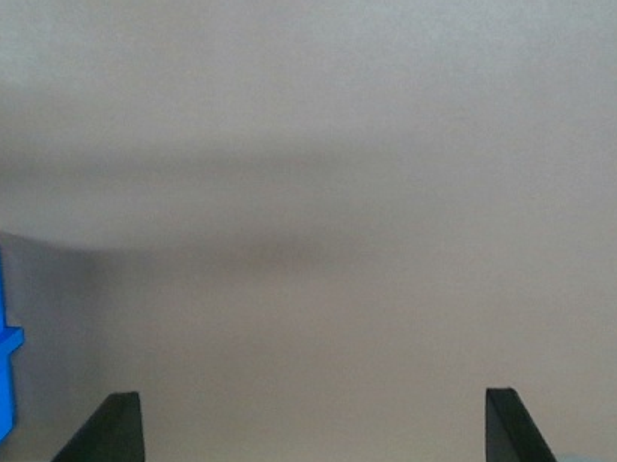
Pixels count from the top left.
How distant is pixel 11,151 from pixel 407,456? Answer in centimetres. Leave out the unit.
54.8
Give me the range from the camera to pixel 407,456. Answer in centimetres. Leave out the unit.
68.2
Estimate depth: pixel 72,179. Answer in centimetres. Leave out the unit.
62.7
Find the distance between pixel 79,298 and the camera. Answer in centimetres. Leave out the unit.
66.6
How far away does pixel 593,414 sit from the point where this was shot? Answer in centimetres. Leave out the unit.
64.5
